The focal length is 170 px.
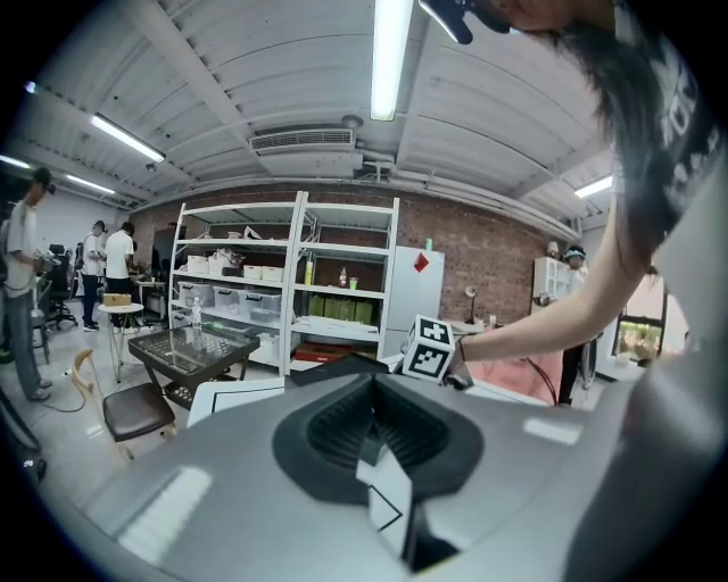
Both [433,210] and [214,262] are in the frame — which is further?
[433,210]

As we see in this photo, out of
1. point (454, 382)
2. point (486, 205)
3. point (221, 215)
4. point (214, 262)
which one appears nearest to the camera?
point (454, 382)

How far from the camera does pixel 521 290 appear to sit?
93.41 inches

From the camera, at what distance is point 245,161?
6.749 feet

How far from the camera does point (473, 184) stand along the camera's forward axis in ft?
7.416

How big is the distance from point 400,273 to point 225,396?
1.618 meters

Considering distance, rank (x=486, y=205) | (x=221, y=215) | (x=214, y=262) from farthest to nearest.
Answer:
(x=486, y=205)
(x=221, y=215)
(x=214, y=262)

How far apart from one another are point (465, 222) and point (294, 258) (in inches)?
97.75

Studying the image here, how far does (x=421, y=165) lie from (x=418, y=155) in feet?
0.701

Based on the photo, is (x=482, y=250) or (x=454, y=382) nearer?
(x=454, y=382)

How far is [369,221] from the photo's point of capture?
6.542 feet

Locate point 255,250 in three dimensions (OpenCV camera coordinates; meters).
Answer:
(-1.617, -0.582, 2.199)

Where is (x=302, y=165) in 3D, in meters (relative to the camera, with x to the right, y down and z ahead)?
(-0.874, -1.687, 1.925)

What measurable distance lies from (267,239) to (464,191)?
2905 millimetres

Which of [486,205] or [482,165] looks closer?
[482,165]

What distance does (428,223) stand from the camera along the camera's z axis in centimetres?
234.5

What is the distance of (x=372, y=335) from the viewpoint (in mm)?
1668

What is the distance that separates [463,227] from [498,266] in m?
0.866

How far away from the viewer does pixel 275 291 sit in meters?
1.810

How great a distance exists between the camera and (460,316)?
2.401m

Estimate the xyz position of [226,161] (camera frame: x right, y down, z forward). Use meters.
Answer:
(-2.317, -2.135, 1.959)

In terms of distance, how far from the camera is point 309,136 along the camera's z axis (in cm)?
150.5

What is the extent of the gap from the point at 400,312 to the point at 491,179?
8.187 feet
